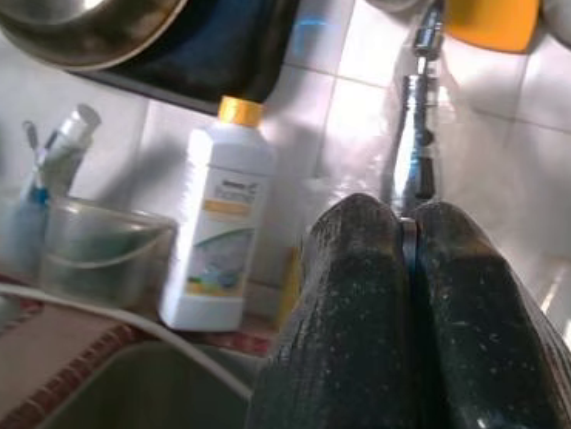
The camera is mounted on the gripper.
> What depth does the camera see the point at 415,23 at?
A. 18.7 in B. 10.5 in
A. 18.7 in
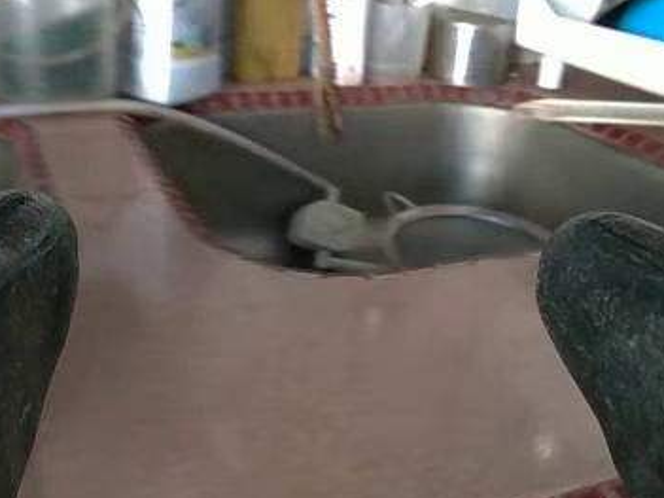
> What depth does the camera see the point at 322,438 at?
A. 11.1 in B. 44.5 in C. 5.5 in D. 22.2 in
A. 11.1 in
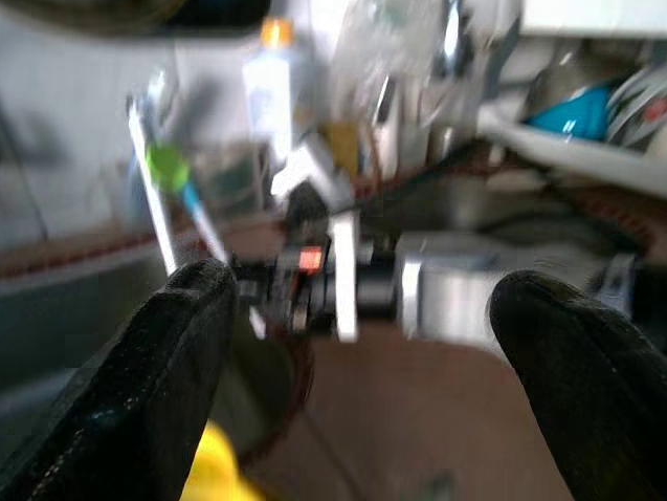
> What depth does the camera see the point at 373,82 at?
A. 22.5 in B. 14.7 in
A. 22.5 in
